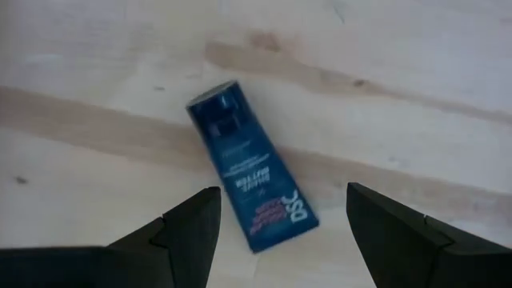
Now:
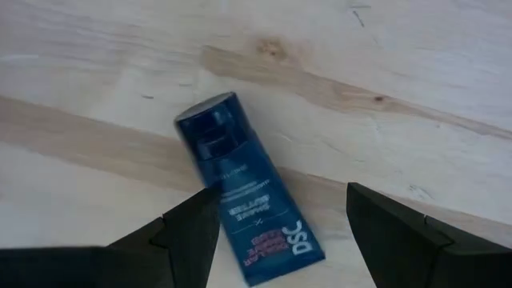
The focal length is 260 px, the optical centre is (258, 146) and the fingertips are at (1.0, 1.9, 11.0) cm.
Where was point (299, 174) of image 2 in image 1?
[294, 149]
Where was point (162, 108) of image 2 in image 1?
[172, 97]
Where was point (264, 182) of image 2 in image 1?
[264, 157]
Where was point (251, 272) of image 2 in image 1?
[255, 240]
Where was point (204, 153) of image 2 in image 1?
[213, 132]
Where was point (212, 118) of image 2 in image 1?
[219, 103]
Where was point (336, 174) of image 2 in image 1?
[327, 149]
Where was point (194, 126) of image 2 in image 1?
[204, 110]
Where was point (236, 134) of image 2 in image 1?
[239, 116]
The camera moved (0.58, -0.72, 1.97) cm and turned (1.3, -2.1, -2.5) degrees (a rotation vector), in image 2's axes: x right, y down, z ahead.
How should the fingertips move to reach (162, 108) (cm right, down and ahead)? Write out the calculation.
In image 1: (172, 97)
Lens distortion: small
With the camera's turn undone = (172, 97) rotated by (-1.3, 2.1, 2.5) degrees = (185, 100)
Parallax in x = 185 − 162 = 23 px
Pixels from centre = 185 − 258 = -73 px
Depth = (focal length × move right − pixels from centre × move ahead) ÷ parallax = (260 × 0.58 − (-73) × 1.97) ÷ 23 = (150.8 − (-143.81)) ÷ 23 = 294.61 ÷ 23 = 12.8 cm
Right of the camera = (x − centre x) × depth ÷ focal length = (162 − 258) × 12.8 ÷ 260 = -4.7 cm
Down from the camera = (y − centre y) × depth ÷ focal length = (108 − 146) × 12.8 ÷ 260 = -1.9 cm
From the fingertips = (right, down, depth) − fingertips = (-4.7, -1.9, 12.8) − (1.0, 1.9, 11.0) = (-5.7, -3.8, 1.8) cm
If I closed now, would that point be between the fingertips? no
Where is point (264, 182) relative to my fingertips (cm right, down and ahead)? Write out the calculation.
In image 1: (264, 157)
Lens distortion: small
With the camera's turn undone = (264, 157) rotated by (-1.3, 2.1, 2.5) degrees = (273, 163)
Parallax in y = 163 − 182 = -19 px
Pixels from centre = 163 − 146 = 17 px
Depth = (focal length × move down − pixels from centre × move ahead) ÷ parallax = (260 × (-0.72) − 17 × 1.97) ÷ (-19) = (-187.2 − 33.49) ÷ (-19) = -220.69 ÷ (-19) = 11.6 cm
Right of the camera = (x − centre x) × depth ÷ focal length = (264 − 258) × 11.6 ÷ 260 = 0.3 cm
Down from the camera = (y − centre y) × depth ÷ focal length = (182 − 146) × 11.6 ÷ 260 = 1.6 cm
From the fingertips = (right, down, depth) − fingertips = (0.3, 1.6, 11.6) − (1.0, 1.9, 11.0) = (-0.7, -0.3, 0.6) cm
If I closed now, would that point be between the fingertips? maybe
